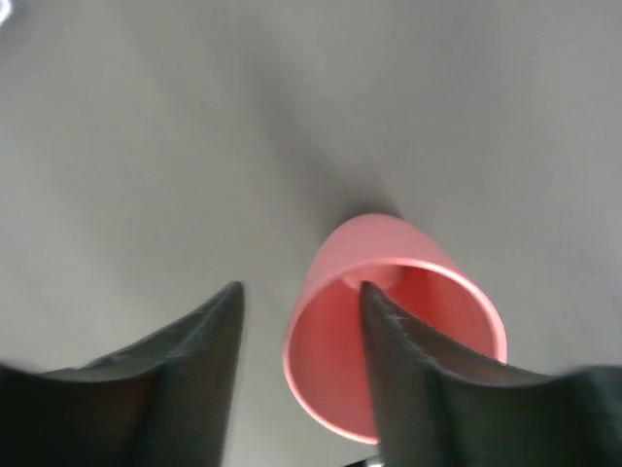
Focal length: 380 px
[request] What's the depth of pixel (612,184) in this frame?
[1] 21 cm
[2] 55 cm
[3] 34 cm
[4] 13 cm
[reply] 1
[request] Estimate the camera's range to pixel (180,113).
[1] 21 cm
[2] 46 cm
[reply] 1
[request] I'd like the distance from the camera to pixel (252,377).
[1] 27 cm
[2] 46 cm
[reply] 1
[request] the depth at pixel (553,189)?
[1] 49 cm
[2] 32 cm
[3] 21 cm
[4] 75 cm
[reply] 3
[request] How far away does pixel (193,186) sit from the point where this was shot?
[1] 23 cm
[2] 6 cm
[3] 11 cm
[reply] 1
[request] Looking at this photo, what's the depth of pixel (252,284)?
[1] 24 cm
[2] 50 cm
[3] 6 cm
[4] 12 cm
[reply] 1
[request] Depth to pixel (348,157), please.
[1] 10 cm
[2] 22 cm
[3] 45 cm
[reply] 2
